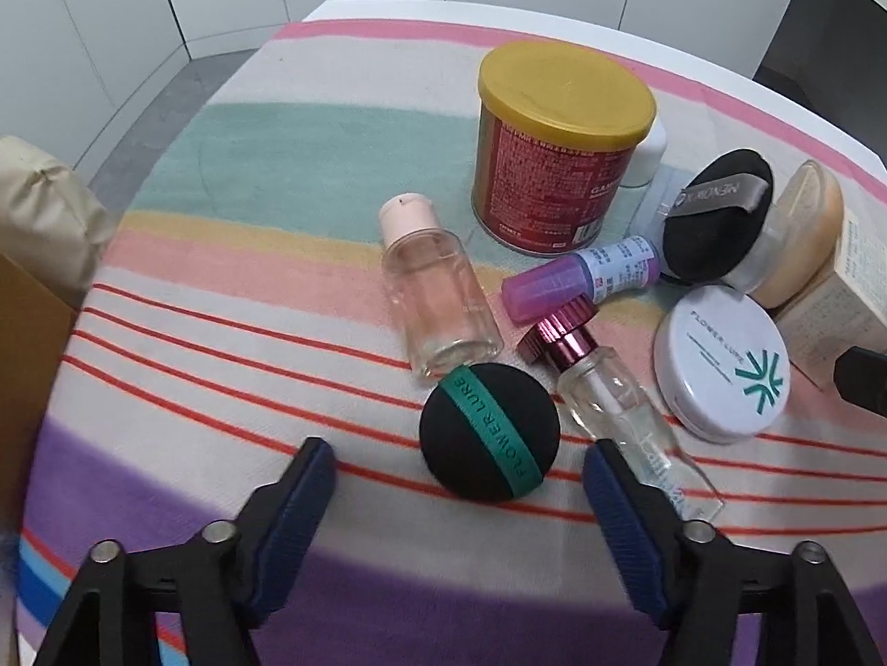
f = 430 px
### Width across the purple tube, please. Report lengths in meters.
0.016m.

### Camera-wise, the magenta cap or the striped cloth, which is closer?
The magenta cap.

